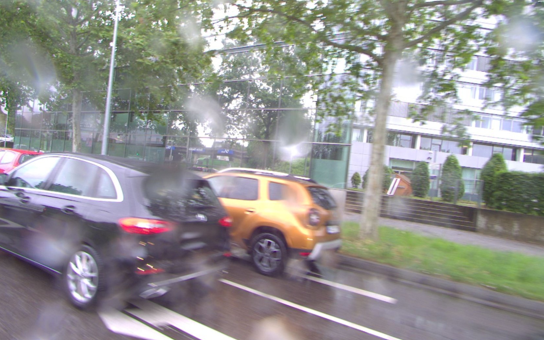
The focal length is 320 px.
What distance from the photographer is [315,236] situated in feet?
16.4

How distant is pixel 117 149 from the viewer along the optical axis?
45.3 metres

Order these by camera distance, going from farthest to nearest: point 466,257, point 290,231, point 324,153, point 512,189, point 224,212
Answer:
point 324,153
point 512,189
point 466,257
point 290,231
point 224,212

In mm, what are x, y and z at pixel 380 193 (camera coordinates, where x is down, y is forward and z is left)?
(589, 8614, -2871)

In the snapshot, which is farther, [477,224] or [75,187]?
[477,224]

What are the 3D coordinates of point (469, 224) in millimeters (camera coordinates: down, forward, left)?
(2481, 15165, -9221)

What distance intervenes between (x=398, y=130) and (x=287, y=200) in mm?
41873

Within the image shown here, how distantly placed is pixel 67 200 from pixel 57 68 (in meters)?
15.3

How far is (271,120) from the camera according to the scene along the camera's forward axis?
32.2m

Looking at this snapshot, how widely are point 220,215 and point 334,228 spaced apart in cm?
249

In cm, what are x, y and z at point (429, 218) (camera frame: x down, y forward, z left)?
(232, 1602, -780)

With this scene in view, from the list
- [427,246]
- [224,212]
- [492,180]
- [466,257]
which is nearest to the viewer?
[224,212]

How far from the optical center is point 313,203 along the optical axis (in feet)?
16.8

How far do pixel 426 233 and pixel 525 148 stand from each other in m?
44.6

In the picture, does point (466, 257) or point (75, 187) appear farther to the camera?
point (466, 257)

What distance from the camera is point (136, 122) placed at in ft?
122

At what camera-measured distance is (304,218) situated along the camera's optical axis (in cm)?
505

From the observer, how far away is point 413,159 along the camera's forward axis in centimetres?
3718

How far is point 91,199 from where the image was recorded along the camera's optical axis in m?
3.32

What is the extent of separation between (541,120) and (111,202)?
333 inches

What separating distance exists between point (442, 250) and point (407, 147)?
30438mm

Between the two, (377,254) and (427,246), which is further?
(427,246)

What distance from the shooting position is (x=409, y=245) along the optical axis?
9242mm
